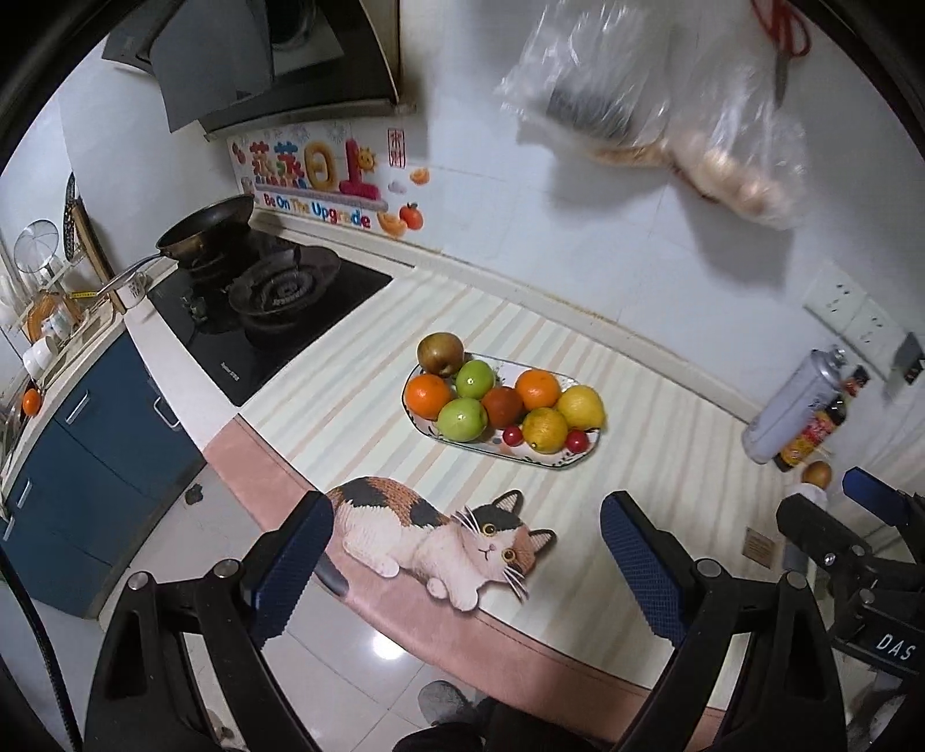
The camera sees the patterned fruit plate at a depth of 47.1cm.
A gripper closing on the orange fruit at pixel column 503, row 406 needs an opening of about 4.8cm.
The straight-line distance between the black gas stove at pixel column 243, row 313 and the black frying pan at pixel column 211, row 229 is 33.0cm.
